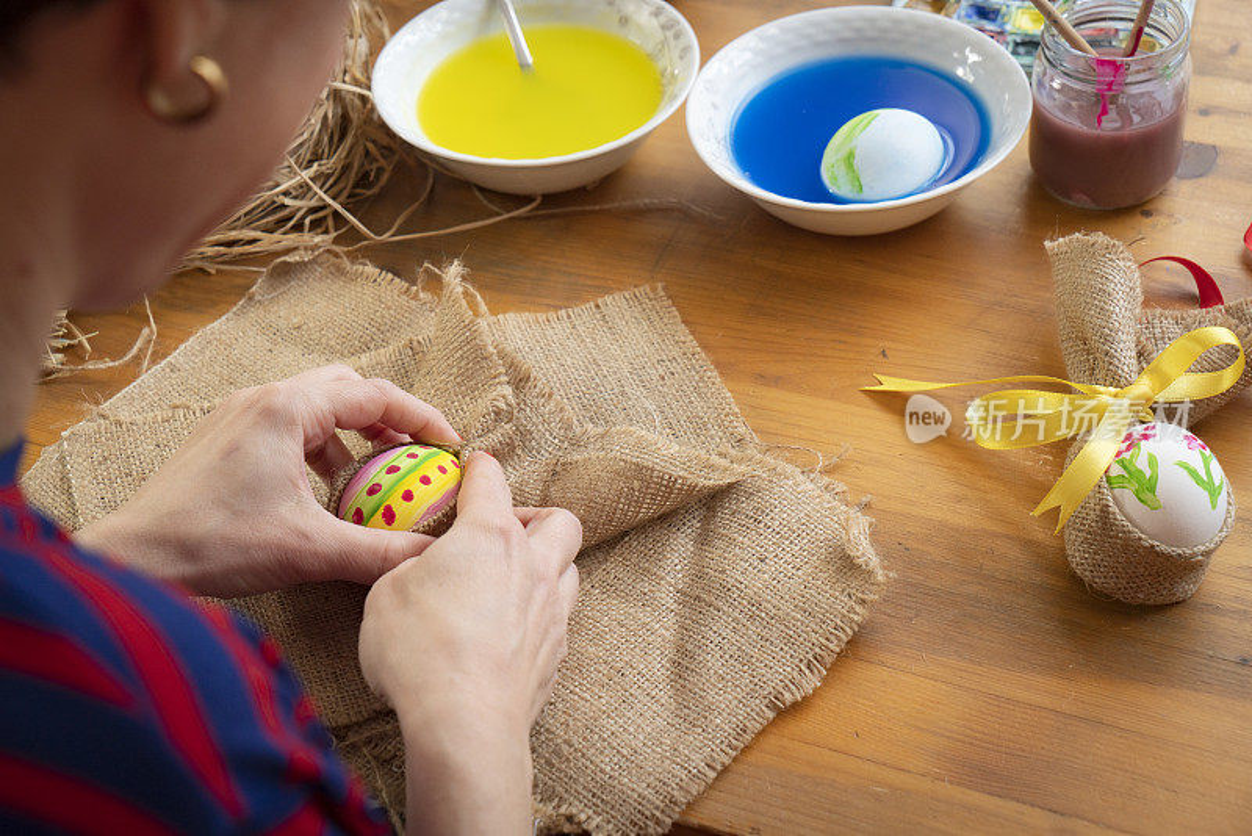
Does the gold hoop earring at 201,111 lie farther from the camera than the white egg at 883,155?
nope
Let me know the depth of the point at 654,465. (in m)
0.637 meters from the camera.
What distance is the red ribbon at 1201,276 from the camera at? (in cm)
It's 68.8 centimeters away.
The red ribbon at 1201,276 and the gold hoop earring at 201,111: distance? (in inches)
Estimated: 16.4 inches.
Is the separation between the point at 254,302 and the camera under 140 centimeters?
yep
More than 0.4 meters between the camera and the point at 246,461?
yep
